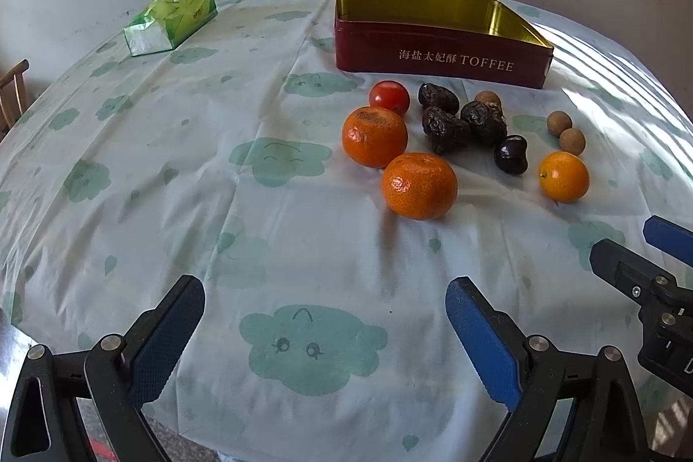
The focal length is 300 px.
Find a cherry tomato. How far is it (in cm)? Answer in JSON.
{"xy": [387, 94], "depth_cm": 21.0}
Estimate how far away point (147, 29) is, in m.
0.334
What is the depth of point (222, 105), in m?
0.251
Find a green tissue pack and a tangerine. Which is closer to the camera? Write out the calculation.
Green tissue pack: at (184, 7), depth ≈ 35.5 cm
Tangerine: at (417, 183), depth ≈ 14.9 cm
Depths: 14.9 < 35.5
Closer to the camera: tangerine
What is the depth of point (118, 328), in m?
0.132
